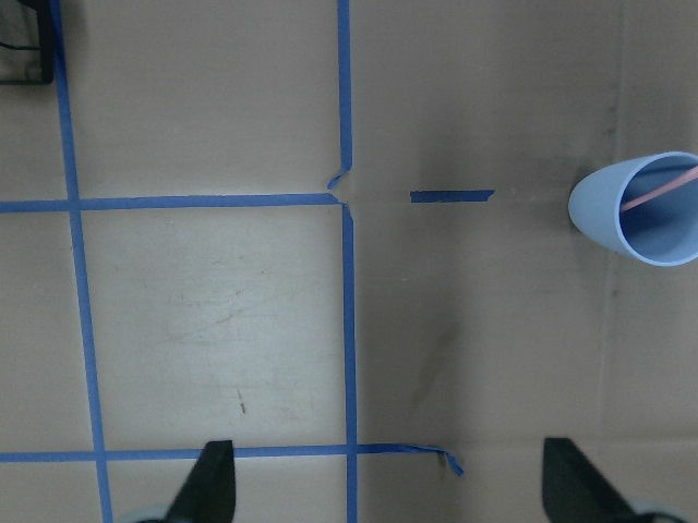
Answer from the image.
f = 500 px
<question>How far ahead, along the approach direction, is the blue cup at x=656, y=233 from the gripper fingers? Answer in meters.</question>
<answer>roughly 0.253 m</answer>
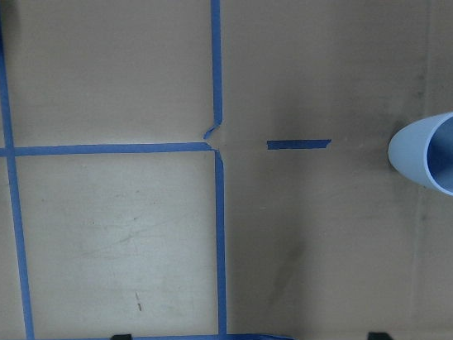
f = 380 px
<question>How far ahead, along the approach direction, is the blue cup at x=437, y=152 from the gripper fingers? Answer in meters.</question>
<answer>roughly 0.285 m</answer>
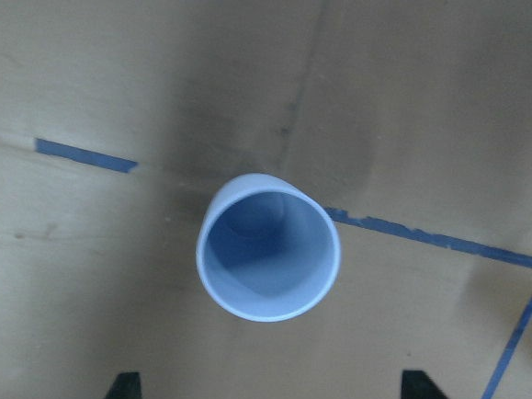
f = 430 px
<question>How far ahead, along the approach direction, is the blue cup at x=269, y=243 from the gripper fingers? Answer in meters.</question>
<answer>roughly 0.175 m</answer>
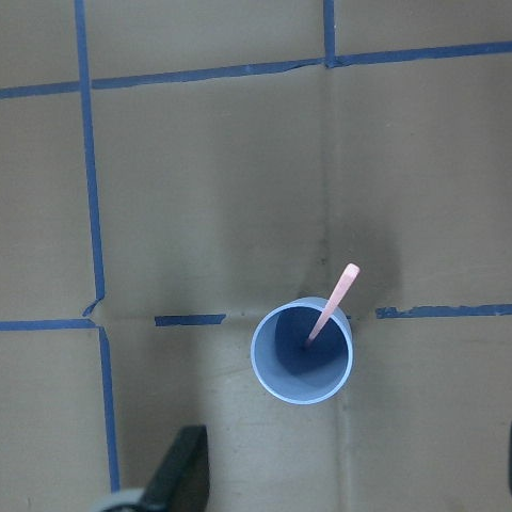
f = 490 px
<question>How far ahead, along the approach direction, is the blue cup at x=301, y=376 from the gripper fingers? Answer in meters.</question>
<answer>roughly 0.266 m</answer>
